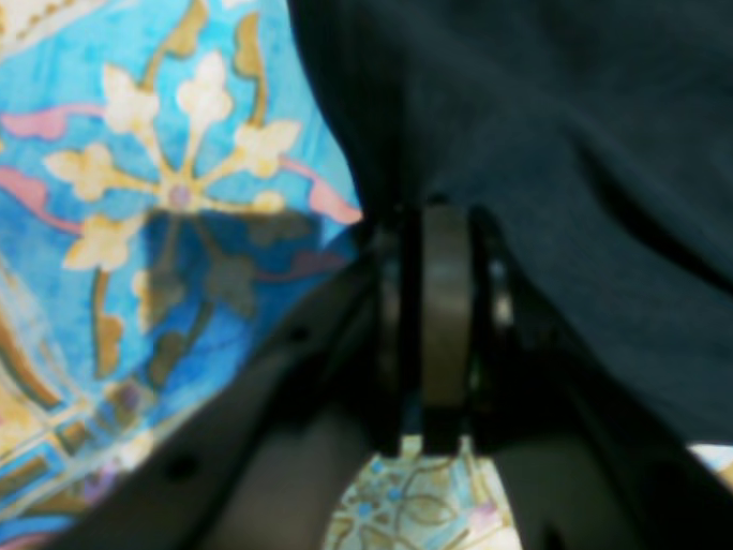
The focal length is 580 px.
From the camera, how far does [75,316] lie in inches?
5.83

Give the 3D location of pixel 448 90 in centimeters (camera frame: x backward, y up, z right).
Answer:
(-13.0, 4.1, 1.9)

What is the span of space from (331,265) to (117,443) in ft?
0.226

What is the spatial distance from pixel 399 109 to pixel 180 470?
0.092 m

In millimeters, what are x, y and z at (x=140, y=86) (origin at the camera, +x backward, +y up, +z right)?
(-142, 43, -51)

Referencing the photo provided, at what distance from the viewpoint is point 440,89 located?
0.130 meters

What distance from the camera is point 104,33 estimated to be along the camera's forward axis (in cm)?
14.1

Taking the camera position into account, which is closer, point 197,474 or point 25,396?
point 197,474

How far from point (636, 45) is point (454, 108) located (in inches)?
1.80

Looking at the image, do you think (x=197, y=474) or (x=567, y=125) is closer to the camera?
(x=197, y=474)

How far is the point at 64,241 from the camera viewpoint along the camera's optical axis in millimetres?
146

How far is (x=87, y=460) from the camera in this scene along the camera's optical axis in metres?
0.152

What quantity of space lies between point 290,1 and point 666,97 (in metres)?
0.091

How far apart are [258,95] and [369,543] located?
4.55 inches

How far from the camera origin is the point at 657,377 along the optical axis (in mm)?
139

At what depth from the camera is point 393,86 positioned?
0.432 ft

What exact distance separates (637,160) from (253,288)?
97 mm

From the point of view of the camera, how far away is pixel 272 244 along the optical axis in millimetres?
145

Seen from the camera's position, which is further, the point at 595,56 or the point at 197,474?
the point at 595,56

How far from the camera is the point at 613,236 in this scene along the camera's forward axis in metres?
0.136

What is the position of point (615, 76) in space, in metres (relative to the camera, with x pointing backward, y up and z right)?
(-0.132, 0.047, 0.059)
